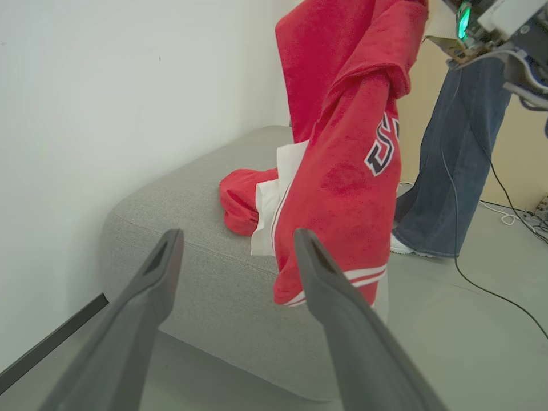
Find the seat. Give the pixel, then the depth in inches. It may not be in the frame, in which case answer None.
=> 176,206, 20.1 inches
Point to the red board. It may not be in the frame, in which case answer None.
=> None
